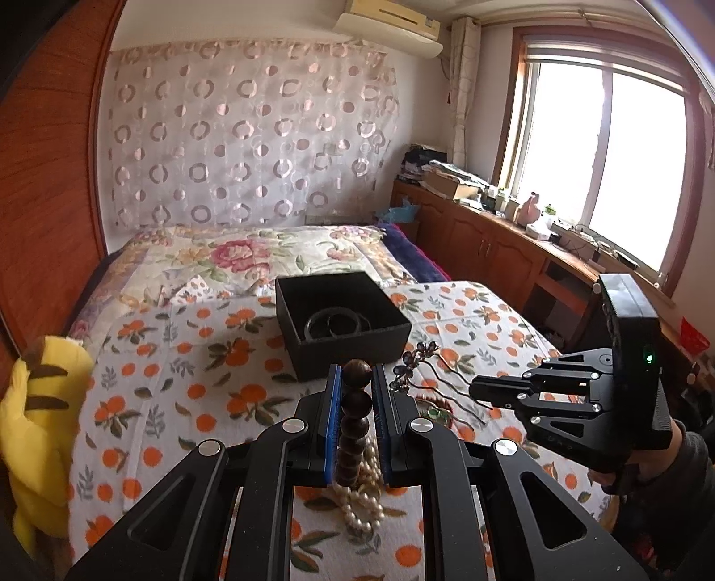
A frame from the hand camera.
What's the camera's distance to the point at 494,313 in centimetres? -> The depth is 46.2 centimetres.
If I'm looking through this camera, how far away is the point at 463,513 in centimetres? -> 4.3 centimetres.
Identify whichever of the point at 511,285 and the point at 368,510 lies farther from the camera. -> The point at 511,285 is more distant.
